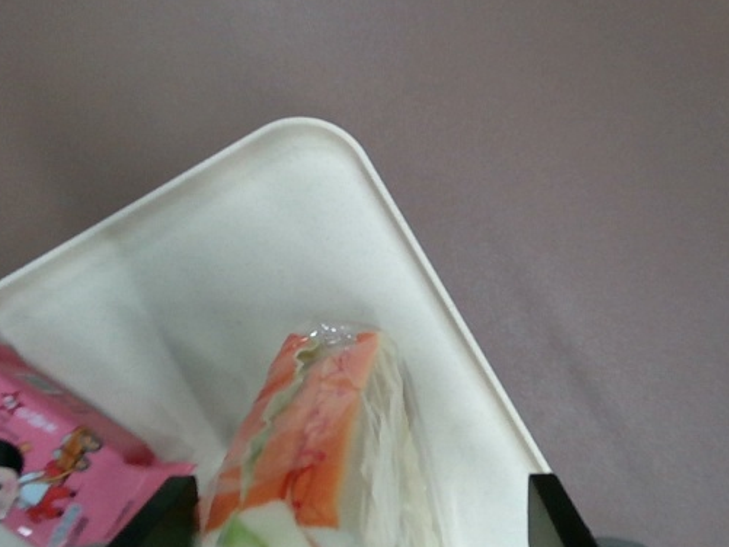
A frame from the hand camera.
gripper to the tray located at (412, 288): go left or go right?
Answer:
right
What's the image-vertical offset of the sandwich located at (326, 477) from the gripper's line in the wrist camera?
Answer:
up by 0.3 inches
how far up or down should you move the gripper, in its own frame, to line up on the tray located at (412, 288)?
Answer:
up by 1.6 inches
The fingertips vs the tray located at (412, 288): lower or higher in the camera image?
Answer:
lower
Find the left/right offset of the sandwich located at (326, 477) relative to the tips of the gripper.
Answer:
left by 0.4 inches
